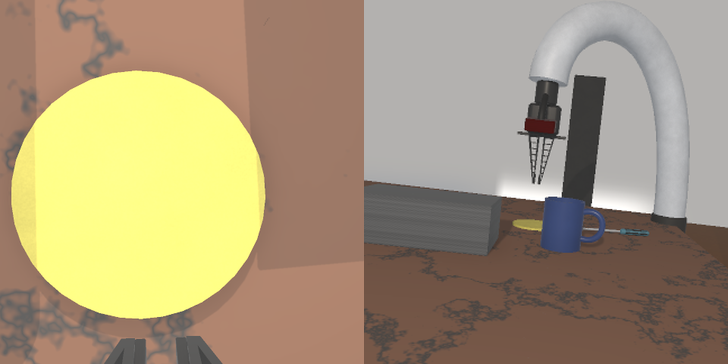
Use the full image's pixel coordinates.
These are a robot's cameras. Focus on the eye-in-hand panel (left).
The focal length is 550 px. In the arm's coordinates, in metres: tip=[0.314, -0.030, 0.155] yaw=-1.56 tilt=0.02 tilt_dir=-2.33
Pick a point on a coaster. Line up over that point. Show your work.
Coaster: at (138, 194)
Going straight down, the gripper lands at: (153, 234)
Offset right in the image ≈ -0.004 m
Offset up in the image ≈ 0.014 m
Image right, in the arm's axes = (cos(yaw), sin(yaw)) = (cos(-1.56), sin(-1.56)) = (0.011, -1.000)
Image up, in the arm's axes = (-sin(yaw), cos(yaw)) = (1.000, 0.011)
Move = offset right × image right + offset up × image up = -0.004 × (0.011, -1.000) + 0.014 × (1.000, 0.011) = (0.014, 0.004) m
Target = tip + move = (0.314, -0.030) + (0.014, 0.004) = (0.328, -0.026) m
Distance to move = √(0.014² + 0.004²) = 0.015 m
Lined up before the move (within 0.02 m)? 0.015 < 0.02, so yes
